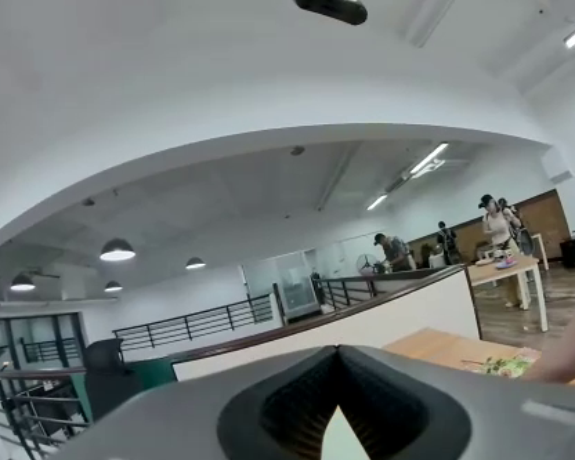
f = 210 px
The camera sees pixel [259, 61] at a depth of 140 centimeters.
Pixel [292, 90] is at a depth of 134 centimeters.
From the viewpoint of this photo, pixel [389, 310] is 99 centimeters away.
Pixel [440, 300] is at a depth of 100 centimeters.
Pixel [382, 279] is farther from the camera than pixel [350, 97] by 73 centimeters.
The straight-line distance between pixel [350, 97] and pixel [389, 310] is 148 centimeters.
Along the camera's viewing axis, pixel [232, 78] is 134 centimeters out.
